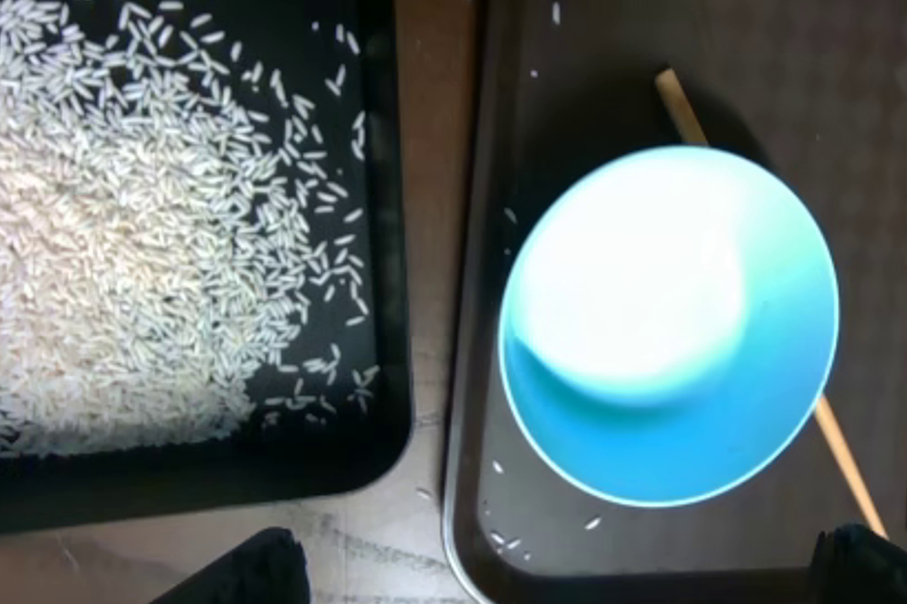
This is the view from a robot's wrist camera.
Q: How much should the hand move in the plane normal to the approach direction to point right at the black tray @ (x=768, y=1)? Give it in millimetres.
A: You'd move 81 mm to the right and 58 mm up.
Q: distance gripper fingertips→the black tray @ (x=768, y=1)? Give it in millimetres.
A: Looks like 246 mm.
